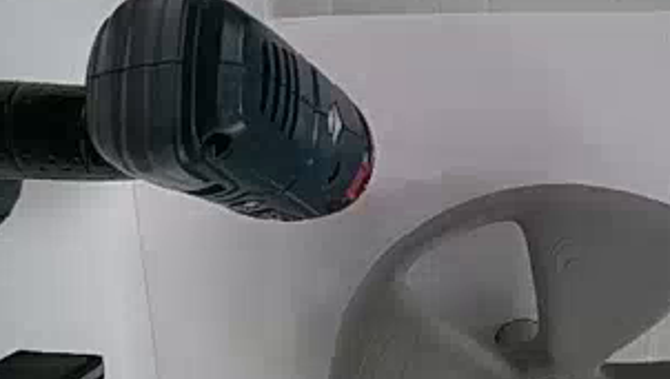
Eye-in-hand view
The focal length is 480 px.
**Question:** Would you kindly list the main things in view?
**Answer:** A dark power tool with a small red accent, a curved grey object with an opening, and part of a black object in the lower-left corner, against a pale surface.

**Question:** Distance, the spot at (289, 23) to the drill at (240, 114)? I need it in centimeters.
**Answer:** 25.3

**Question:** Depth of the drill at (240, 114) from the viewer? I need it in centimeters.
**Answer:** 9.2

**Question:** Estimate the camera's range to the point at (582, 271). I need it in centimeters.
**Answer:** 26.1

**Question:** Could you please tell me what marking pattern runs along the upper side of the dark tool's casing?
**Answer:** A row of parallel slots

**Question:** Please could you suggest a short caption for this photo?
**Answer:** Dark power tool above a curved grey object

